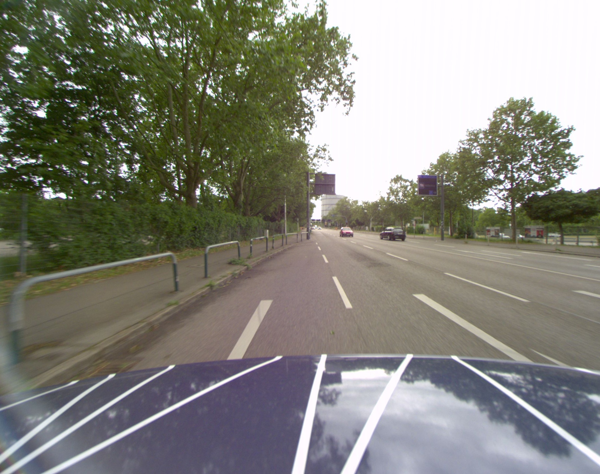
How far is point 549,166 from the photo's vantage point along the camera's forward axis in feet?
71.8

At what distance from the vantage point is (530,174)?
2454 centimetres

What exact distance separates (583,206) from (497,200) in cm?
872

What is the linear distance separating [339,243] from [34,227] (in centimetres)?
1767

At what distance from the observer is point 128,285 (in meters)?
7.31

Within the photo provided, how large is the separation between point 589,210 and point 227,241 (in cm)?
2686

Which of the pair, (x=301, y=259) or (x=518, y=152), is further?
(x=518, y=152)

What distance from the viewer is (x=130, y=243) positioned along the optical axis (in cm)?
1015

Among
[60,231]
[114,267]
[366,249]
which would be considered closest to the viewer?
[60,231]

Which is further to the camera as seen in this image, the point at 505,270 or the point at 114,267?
the point at 114,267

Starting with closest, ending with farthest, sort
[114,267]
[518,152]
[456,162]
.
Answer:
1. [114,267]
2. [518,152]
3. [456,162]

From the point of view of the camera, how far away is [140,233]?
35.2 feet

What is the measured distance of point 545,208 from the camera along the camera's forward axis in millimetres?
18635

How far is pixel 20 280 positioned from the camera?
268 inches

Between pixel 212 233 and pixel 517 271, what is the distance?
1494 cm

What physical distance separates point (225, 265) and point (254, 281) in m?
2.92

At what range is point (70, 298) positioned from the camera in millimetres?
6180

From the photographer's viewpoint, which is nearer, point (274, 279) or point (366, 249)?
point (274, 279)

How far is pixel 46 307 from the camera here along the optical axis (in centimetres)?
553

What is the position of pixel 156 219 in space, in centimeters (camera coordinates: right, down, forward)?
(-585, -73, 1119)

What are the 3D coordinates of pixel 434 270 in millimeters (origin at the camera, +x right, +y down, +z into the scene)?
(4651, 1151, 8307)

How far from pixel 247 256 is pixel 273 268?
3.48 metres

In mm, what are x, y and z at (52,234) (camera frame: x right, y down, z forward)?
(-6506, -92, 7474)
